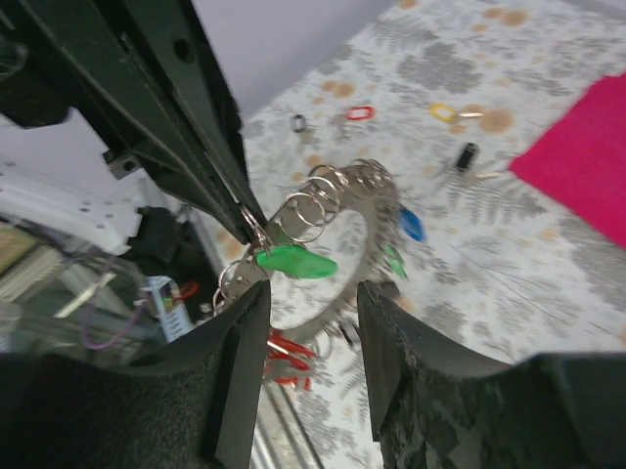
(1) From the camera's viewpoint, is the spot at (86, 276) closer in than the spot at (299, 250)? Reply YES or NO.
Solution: NO
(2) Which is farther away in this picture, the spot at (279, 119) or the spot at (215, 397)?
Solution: spot at (279, 119)
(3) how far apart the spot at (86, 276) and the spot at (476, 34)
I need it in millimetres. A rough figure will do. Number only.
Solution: 875
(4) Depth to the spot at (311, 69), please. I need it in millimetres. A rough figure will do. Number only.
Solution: 777
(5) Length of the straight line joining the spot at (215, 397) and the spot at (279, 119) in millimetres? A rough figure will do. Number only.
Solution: 723
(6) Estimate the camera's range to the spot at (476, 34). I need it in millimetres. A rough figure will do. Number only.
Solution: 648
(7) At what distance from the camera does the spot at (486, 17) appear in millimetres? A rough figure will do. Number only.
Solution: 658
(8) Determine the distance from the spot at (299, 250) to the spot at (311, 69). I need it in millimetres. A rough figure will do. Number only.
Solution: 696
